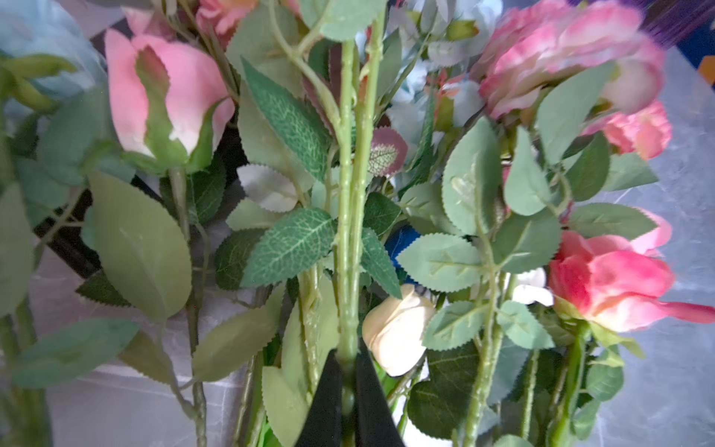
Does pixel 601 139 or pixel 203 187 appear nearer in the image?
pixel 203 187

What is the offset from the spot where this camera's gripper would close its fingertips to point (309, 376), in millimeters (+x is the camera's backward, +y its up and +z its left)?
(-37, -27, 22)

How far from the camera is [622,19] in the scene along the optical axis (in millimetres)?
117

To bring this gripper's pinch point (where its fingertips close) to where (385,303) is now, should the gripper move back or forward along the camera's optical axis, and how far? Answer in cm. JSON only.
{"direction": "forward", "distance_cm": 4.9}

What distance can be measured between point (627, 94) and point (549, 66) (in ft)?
0.14

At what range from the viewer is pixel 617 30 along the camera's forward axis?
0.385ft

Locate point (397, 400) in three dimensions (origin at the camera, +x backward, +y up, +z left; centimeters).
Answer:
(-15.4, -10.5, -2.9)

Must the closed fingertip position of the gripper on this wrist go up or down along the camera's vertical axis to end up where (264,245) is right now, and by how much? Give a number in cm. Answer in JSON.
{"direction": "up", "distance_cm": 4.3}

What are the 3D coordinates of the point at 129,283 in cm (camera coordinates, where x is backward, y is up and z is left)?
(-11.5, -2.7, 10.1)

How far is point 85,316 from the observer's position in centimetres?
15.5

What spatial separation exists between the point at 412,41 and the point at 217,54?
0.416ft

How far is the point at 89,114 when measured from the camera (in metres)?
0.12

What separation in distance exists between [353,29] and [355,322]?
8.3 cm

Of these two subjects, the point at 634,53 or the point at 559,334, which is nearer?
the point at 634,53

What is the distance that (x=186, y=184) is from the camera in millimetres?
132

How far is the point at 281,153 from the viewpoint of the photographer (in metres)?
0.12

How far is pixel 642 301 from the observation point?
0.470 ft

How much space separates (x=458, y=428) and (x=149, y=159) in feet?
0.63

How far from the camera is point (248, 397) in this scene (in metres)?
0.16

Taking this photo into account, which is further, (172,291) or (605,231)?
(605,231)

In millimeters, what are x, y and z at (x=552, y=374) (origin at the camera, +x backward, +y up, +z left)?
(-178, -103, -144)

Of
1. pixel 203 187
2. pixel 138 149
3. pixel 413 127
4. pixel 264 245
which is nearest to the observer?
pixel 264 245

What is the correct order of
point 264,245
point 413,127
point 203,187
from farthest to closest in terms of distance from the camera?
point 413,127 → point 203,187 → point 264,245

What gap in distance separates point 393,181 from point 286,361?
0.11 meters

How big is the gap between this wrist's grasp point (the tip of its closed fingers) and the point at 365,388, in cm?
2.2

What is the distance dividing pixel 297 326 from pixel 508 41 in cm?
20.0

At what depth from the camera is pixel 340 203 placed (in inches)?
3.14
